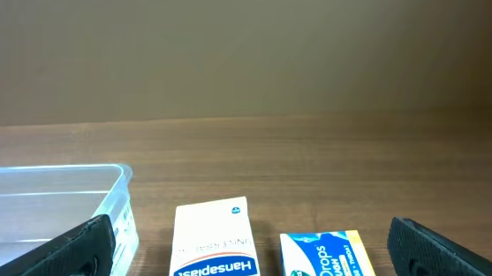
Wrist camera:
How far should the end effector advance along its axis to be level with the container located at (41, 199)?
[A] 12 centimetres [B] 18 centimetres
B
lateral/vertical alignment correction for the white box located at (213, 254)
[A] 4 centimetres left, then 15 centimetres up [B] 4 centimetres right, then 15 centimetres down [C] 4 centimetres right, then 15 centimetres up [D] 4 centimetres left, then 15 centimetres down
D
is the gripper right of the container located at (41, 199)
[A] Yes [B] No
A
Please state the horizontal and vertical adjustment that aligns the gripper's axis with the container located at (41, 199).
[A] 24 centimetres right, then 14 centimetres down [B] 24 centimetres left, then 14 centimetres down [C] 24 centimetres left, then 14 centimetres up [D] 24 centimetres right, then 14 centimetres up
B
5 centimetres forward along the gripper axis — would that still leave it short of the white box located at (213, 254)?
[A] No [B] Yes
B
